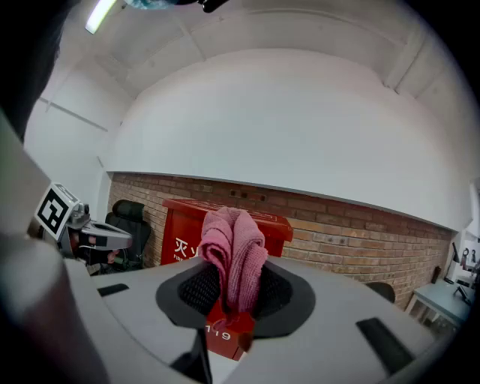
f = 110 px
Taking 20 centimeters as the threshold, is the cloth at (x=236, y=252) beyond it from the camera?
no

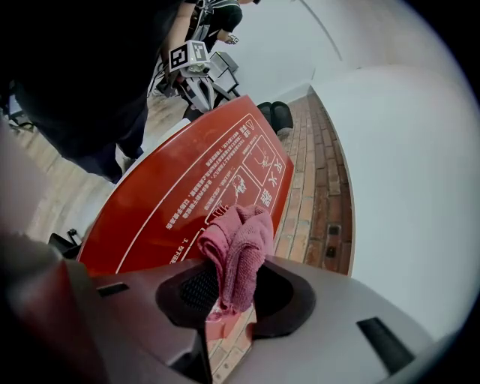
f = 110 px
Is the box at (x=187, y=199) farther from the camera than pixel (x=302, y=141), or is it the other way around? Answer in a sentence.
Of the box at (x=187, y=199) and pixel (x=302, y=141), the more distant from the viewpoint is pixel (x=302, y=141).

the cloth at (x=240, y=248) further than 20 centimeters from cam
no

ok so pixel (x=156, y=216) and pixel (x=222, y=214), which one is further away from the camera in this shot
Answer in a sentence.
From the camera's viewpoint, the farther of pixel (x=156, y=216) and pixel (x=222, y=214) is pixel (x=222, y=214).

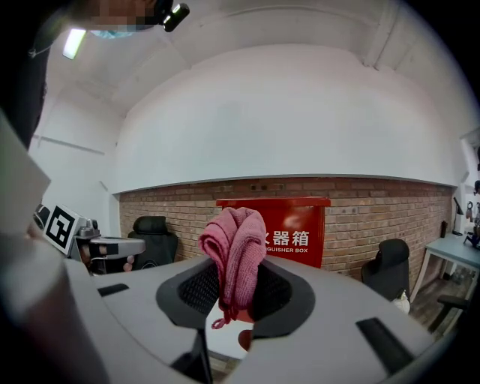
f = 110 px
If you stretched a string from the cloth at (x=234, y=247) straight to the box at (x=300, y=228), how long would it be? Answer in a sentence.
The direct distance between the cloth at (x=234, y=247) and the box at (x=300, y=228) works out to 29.0 centimeters.

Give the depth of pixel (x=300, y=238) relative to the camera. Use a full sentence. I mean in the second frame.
The distance from the camera to pixel (x=300, y=238) comes out to 38.7 centimeters.

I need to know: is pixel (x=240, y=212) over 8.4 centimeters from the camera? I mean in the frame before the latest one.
yes

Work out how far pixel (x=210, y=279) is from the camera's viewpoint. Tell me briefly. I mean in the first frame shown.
Pixel (x=210, y=279) sits 7.7 centimeters from the camera.

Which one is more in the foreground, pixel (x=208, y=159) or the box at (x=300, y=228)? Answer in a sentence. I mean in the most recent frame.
Between pixel (x=208, y=159) and the box at (x=300, y=228), the lens is nearest to the box at (x=300, y=228).

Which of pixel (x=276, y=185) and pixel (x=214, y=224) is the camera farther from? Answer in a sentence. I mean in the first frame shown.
Of pixel (x=276, y=185) and pixel (x=214, y=224), the camera is farther from pixel (x=276, y=185).

